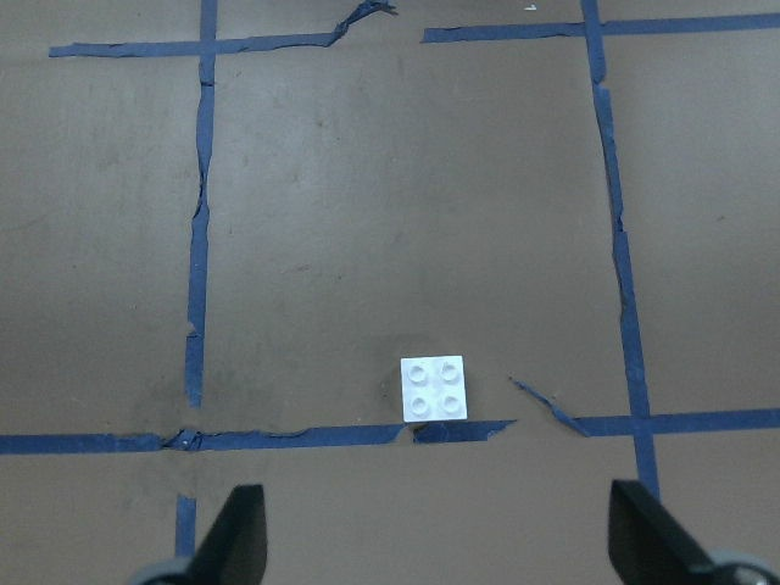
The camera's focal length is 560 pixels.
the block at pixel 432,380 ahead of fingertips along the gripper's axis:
0.123 m
